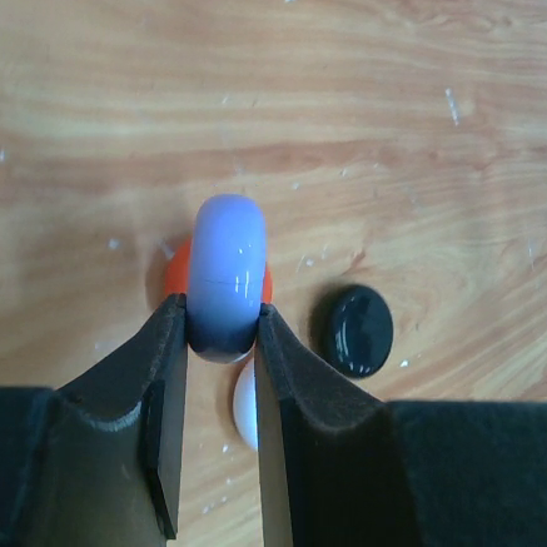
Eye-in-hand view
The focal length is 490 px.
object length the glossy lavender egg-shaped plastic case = 4.6 centimeters
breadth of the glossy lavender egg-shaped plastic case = 1.9 centimeters
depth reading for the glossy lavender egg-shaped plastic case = 12.5 centimeters
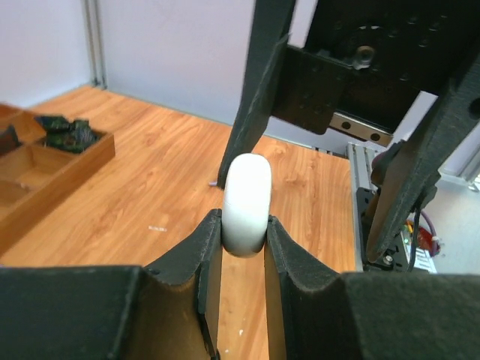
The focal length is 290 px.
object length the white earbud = 4.5 centimeters
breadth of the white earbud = 1.8 centimeters
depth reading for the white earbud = 11.9 centimeters
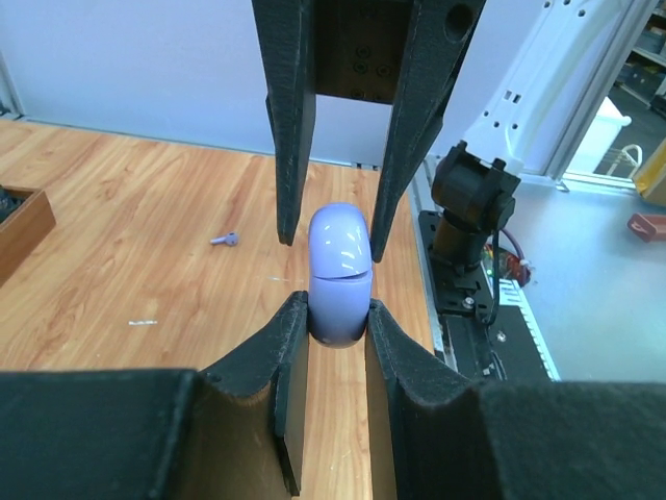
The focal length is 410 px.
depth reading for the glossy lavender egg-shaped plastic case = 13.0 centimeters
